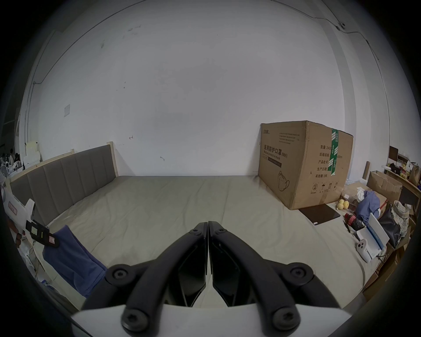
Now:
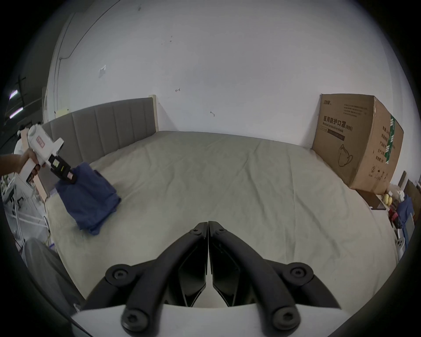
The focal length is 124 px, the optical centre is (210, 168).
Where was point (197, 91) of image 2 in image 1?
[147, 138]
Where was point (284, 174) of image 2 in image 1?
[217, 213]
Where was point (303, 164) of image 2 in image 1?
[241, 197]
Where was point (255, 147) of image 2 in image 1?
[199, 187]
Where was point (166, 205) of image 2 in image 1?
[124, 250]
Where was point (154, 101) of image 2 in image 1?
[111, 148]
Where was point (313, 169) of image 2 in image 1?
[250, 200]
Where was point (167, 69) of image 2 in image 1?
[121, 116]
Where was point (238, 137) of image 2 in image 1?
[186, 177]
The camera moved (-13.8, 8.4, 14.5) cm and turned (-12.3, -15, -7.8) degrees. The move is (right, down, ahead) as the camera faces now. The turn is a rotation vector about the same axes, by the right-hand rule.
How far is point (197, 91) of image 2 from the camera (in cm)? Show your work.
Same point in image 1: (147, 138)
Lens distortion: too large to triangulate
Depth ≈ 94.1 cm
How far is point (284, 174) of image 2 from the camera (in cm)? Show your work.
Same point in image 1: (217, 213)
Lens distortion: too large to triangulate
Depth ≈ 47.0 cm
